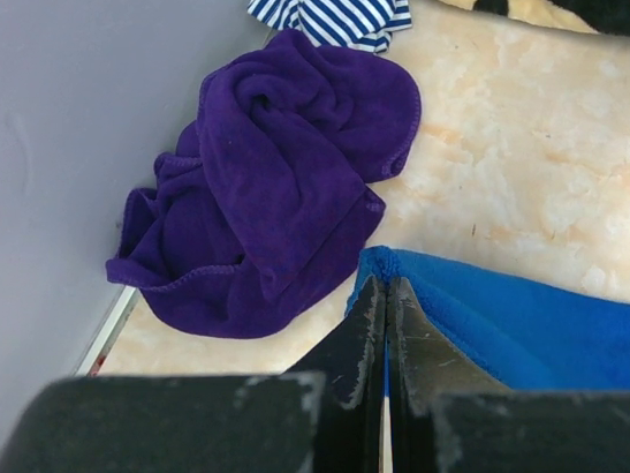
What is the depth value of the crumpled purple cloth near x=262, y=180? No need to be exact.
347 millimeters.
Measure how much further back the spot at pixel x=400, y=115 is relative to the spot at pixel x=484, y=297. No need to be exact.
63 millimeters.
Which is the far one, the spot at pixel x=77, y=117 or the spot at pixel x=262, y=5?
The spot at pixel x=262, y=5.
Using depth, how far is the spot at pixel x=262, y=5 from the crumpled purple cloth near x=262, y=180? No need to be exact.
161 millimeters.
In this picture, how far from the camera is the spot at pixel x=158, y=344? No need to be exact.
394 millimeters.
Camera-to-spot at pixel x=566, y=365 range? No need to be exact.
292 millimeters.
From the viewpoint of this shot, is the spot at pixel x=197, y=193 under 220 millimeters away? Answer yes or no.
No.
